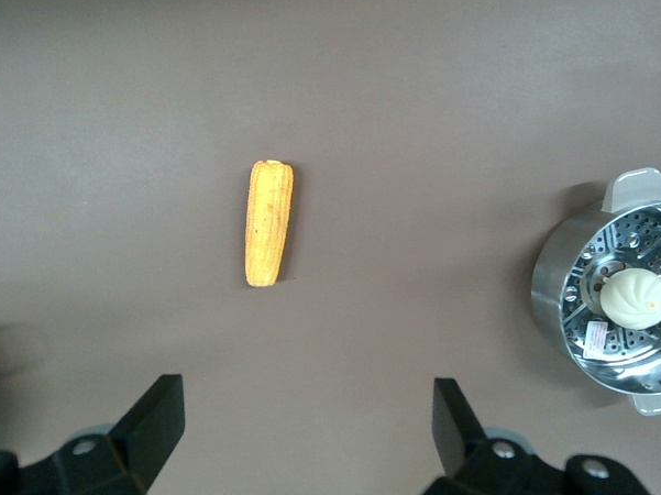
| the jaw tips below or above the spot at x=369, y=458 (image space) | above |
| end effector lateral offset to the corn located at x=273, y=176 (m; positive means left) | +0.065 |
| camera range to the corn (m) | 0.500 |
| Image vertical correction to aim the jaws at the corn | up |
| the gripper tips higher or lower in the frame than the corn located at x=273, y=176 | lower |
